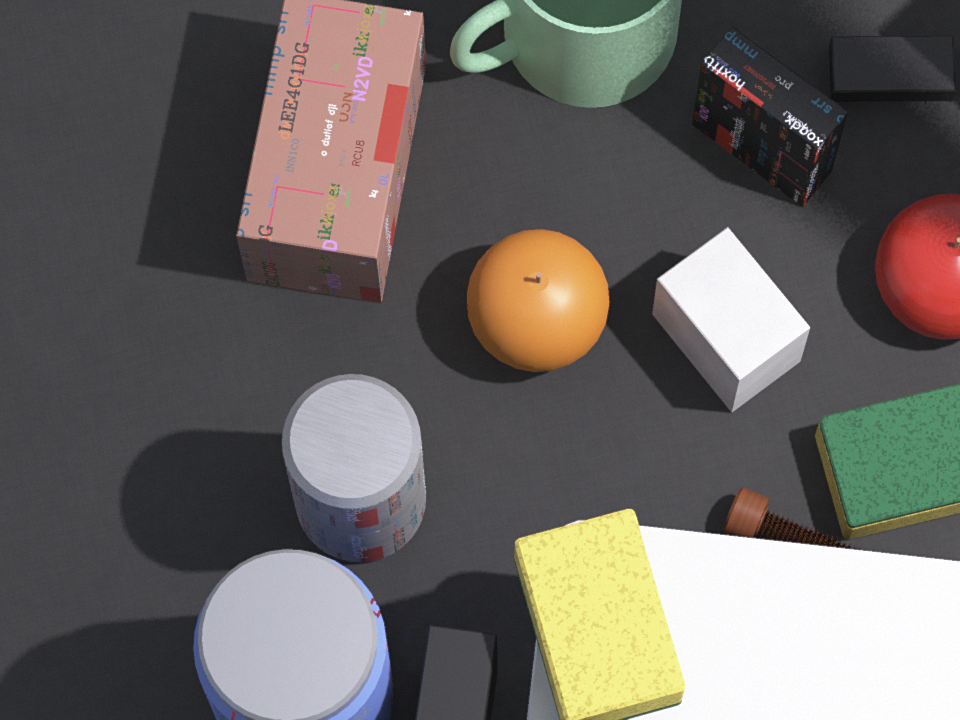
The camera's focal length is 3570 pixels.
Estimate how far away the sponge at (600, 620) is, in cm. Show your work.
Actual span ≈ 6.0 cm
Endpoints: (537, 639), (661, 603)
Apparent span = √((661 − 537)² + (639 − 603)²) = 129 px
Distance from the camera = focal length × actual span / apparent span = 3570 × 6.0 / 129 = 166.0 cm
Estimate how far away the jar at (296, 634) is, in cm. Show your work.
Actual span ≈ 8.9 cm
Endpoints: (194, 634), (385, 634)
Apparent span = 385 − 194 = 191 px
Distance from the camera = focal length × actual span / apparent span = 3570 × 8.9 / 191 = 166.4 cm
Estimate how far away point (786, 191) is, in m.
1.843
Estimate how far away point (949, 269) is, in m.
1.767
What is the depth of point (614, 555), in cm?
165.6
